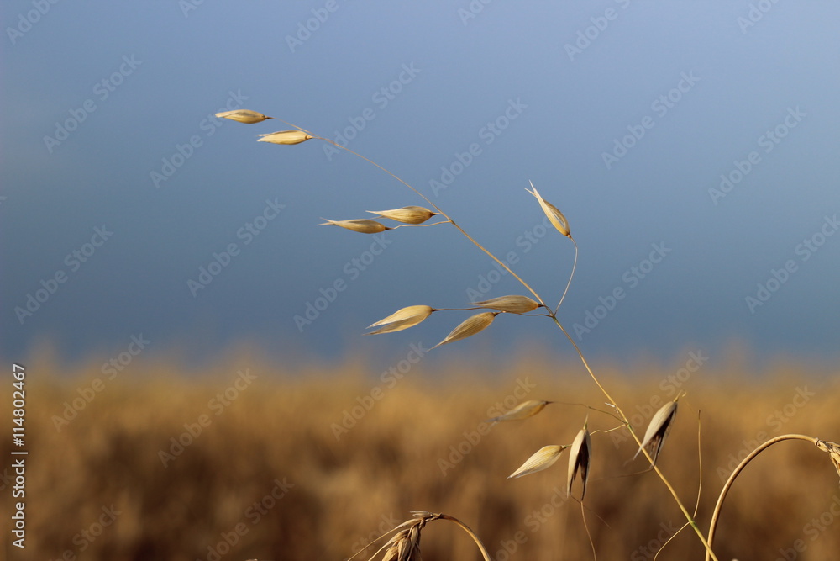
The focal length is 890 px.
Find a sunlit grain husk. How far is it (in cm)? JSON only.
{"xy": [580, 461], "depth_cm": 28.2}
